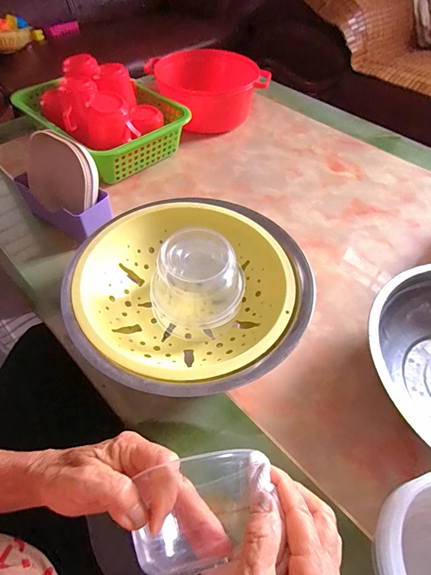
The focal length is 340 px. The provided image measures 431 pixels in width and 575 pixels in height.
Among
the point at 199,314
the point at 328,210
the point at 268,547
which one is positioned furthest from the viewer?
the point at 328,210

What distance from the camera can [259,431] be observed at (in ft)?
1.174

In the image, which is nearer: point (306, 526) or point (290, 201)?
point (306, 526)

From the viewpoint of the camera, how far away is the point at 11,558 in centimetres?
33.3

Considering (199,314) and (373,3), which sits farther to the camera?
(373,3)

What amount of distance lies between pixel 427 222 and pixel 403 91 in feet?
2.636

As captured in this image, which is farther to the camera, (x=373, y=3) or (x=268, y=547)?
(x=373, y=3)

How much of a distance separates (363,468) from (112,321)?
1.037 ft

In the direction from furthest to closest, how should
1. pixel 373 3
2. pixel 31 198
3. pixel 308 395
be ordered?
1. pixel 373 3
2. pixel 31 198
3. pixel 308 395

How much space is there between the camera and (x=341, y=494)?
1.083 ft

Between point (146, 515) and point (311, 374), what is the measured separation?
24.4 centimetres

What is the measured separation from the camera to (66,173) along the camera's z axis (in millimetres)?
564

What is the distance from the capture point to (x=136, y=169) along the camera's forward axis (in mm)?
627

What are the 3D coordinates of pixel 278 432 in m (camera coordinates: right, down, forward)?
(0.067, 0.154, 0.364)

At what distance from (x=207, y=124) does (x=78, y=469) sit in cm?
66.6

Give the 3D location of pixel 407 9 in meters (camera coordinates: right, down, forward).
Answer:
(0.709, -1.027, 1.272)

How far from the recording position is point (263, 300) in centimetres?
44.3

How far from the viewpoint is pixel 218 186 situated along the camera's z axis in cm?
63.1

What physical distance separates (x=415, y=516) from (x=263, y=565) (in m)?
0.175

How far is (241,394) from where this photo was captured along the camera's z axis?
385mm

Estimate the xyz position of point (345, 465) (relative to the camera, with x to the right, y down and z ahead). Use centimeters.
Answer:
(13.1, 17.9, 34.7)

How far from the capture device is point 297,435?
1.192 ft

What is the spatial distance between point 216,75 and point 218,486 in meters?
0.747
